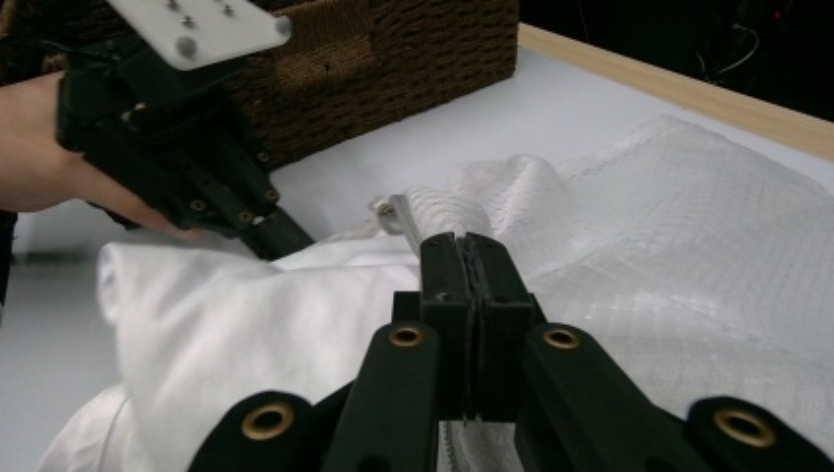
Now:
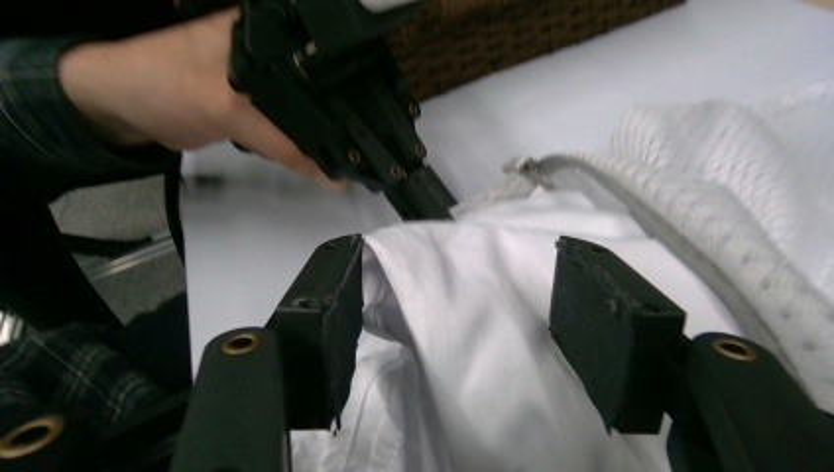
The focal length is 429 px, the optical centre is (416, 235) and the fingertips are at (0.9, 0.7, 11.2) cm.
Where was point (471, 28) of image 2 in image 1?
[315, 100]
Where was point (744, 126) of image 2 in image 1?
[536, 176]
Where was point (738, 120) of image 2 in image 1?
[533, 171]
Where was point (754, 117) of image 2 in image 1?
[549, 167]
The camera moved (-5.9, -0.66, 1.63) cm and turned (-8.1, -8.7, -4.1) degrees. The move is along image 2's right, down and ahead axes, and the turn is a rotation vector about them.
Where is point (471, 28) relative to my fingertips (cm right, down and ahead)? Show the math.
Match in image 1: (315, 100)
Lens distortion: small
With the camera's turn undone = (315, 100) rotated by (8.1, 8.7, 4.1) degrees = (390, 29)
Shift in x = 390 - 471 = -81 px
Pixels from centre = 390 - 416 = -26 px
Depth = (focal length * move right - pixels from centre * move ahead) / shift = (429 * (-5.9) - (-26) * 1.63) / (-81) = (-2531.1 - (-42.38)) / (-81) = -2488.72 / (-81) = 30.7 cm
Right of the camera = (x - centre x) * depth / focal length = (471 - 416) * 30.7 / 429 = 3.9 cm
Down from the camera = (y - centre y) * depth / focal length = (28 - 235) * 30.7 / 429 = -14.8 cm
From the fingertips = (right, down, depth) - fingertips = (3.9, -14.8, 30.7) - (0.9, 0.7, 11.2) = (3.0, -15.5, 19.5) cm
Between the fingers? no
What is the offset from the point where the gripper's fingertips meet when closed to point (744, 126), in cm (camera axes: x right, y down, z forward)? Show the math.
Match in image 1: (536, 176)
Lens distortion: small
With the camera's turn undone = (536, 176) rotated by (8.1, 8.7, 4.1) degrees = (622, 119)
Shift in x = 622 - 744 = -122 px
Pixels from centre = 622 - 416 = 206 px
Depth = (focal length * move right - pixels from centre * move ahead) / shift = (429 * (-5.9) - 206 * 1.63) / (-122) = (-2531.1 - 335.78) / (-122) = -2866.88 / (-122) = 23.5 cm
Right of the camera: about 18.2 cm
Down from the camera: about -6.0 cm
From the fingertips = (right, down, depth) - fingertips = (18.2, -6.0, 23.5) - (0.9, 0.7, 11.2) = (17.3, -6.7, 12.3) cm
Between the fingers? no
